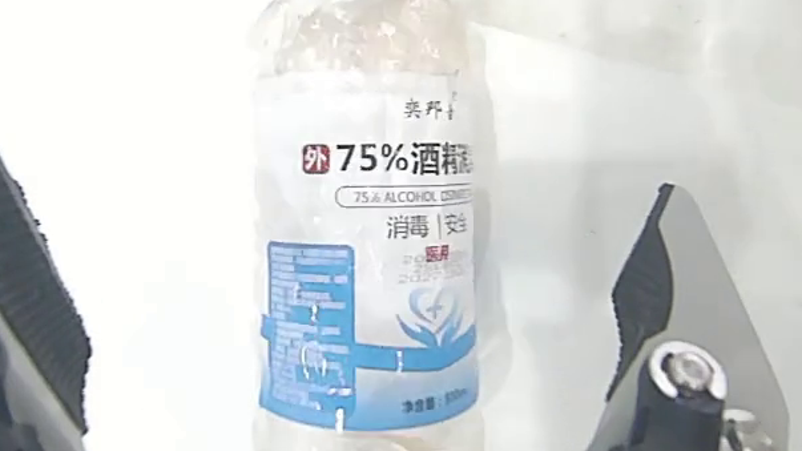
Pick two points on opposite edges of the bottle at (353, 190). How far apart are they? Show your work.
Physical span ≈ 5.7 cm
Endpoints: (257, 190), (474, 190)
Span in pixels = 474 − 257 = 217 px
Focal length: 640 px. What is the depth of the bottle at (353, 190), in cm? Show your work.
Depth = focal length × physical span / span in pixels = 640 × 5.7 / 217 = 16.8 cm
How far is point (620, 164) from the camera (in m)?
0.20
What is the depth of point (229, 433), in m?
0.24
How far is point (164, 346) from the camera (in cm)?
24.6
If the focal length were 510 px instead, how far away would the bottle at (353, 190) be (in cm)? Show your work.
Depth = focal length × physical span / span in pixels = 510 × 5.7 / 217 = 13.4 cm
